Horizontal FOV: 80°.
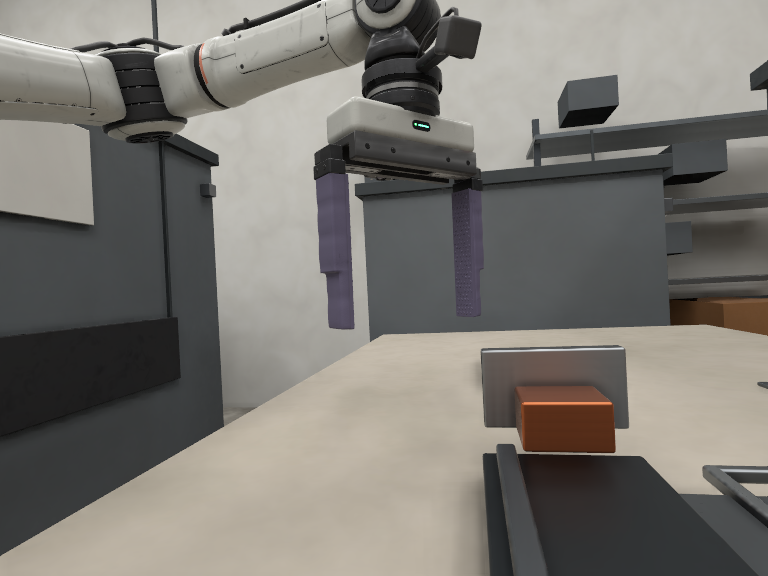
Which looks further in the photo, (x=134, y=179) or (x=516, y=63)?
(x=516, y=63)

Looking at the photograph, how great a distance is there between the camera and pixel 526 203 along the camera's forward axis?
139.4cm

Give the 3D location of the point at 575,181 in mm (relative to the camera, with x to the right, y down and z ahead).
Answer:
(577, -321, 1366)

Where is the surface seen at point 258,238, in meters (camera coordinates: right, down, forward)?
(-1.012, -0.399, 3.660)

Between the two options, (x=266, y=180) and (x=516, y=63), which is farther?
(x=266, y=180)

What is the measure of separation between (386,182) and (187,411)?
0.937 metres

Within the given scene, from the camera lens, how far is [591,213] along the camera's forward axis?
4.457ft

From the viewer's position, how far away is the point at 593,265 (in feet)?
4.458

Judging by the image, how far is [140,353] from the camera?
1.177 meters

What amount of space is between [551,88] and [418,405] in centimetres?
332.1

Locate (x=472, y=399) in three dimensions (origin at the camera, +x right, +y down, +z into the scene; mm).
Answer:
(104, 131, 535)

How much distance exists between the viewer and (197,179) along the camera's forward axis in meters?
1.485

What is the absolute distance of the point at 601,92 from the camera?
2.686 m

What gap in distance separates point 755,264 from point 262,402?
3.661 meters

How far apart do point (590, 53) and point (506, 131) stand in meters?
0.761

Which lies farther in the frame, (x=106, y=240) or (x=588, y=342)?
(x=106, y=240)

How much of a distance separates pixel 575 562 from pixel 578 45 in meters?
3.736

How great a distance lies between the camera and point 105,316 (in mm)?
1086

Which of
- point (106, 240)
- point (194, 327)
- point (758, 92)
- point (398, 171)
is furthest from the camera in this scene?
point (758, 92)

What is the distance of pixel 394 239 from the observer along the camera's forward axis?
1.473m

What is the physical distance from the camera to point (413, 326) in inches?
57.64

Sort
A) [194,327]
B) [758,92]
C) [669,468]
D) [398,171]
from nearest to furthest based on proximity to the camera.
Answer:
[669,468]
[398,171]
[194,327]
[758,92]

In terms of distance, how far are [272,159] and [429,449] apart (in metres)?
3.576
